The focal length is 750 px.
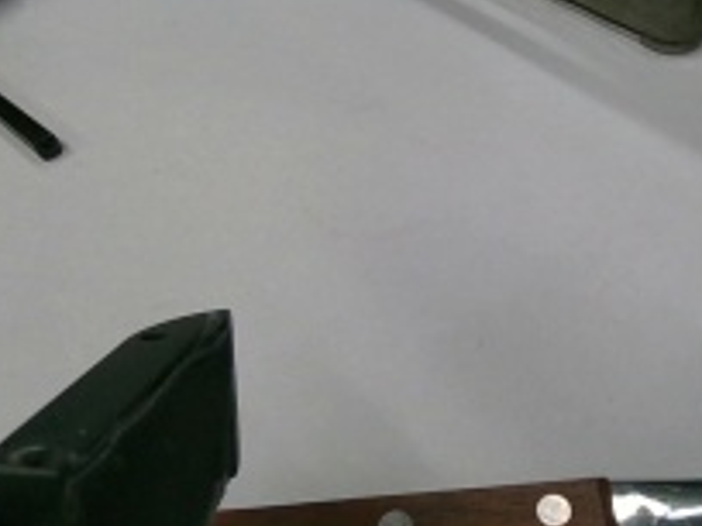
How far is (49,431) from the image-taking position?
0.063 m

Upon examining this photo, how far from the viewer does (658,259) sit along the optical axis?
0.162m

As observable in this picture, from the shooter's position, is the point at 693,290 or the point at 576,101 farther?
the point at 576,101

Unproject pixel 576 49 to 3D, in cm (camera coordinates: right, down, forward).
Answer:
(6.8, -6.4, 21.9)

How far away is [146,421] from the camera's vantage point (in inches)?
2.59

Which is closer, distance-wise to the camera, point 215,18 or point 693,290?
point 693,290

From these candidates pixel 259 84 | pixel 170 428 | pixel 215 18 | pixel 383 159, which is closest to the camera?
pixel 170 428

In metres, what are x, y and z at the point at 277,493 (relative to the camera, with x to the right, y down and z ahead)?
(-0.013, 0.043, 0.140)

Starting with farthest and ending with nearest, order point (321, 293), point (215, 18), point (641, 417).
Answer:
point (215, 18)
point (321, 293)
point (641, 417)

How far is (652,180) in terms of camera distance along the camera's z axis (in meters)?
0.179

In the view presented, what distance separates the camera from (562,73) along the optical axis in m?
0.212

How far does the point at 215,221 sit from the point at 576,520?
0.114 metres

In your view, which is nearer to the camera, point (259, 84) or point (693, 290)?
point (693, 290)

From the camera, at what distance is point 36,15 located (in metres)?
0.274

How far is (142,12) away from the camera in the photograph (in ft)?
0.873

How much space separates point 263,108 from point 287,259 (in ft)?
0.199

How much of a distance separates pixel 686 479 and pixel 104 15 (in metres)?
0.234

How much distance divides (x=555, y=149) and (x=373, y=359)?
7.8cm

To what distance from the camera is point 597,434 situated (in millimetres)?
137

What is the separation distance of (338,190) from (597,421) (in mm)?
88

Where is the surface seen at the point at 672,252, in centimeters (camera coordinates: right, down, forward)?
(7.4, -0.2, 16.3)

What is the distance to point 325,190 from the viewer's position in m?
0.193

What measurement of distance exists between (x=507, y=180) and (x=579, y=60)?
56 mm
